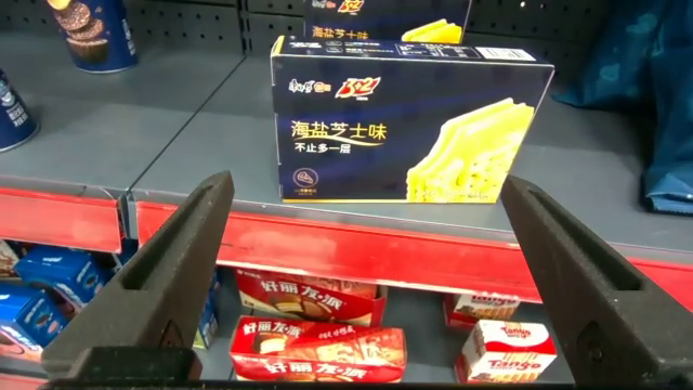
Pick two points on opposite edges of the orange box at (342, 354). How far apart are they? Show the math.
Real span: about 21.5 cm
Endpoints: (231, 346), (406, 359)
Span in the image = sqrt((406 - 231)^2 + (359 - 346)^2) = 175 px
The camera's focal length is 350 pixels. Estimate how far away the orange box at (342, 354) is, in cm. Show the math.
Depth = focal length * real span / span in the image = 350 * 21.5 / 175 = 43.0 cm
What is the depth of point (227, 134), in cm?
30.6
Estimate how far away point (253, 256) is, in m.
0.238
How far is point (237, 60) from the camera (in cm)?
43.6
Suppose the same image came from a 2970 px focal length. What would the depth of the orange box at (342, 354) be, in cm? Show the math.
Depth = focal length * real span / span in the image = 2970 * 21.5 / 175 = 364.9 cm
